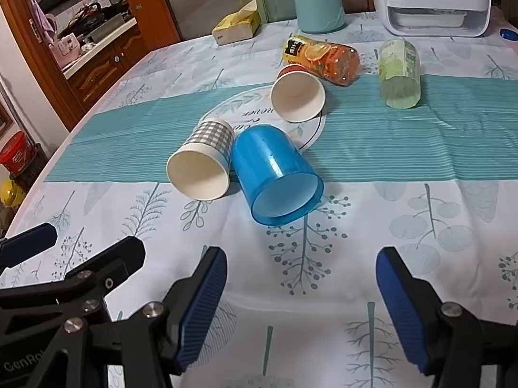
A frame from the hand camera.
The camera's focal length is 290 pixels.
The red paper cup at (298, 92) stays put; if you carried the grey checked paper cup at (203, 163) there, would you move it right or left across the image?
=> right
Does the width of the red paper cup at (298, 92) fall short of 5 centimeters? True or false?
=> False
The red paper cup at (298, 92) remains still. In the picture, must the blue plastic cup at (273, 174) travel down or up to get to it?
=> up
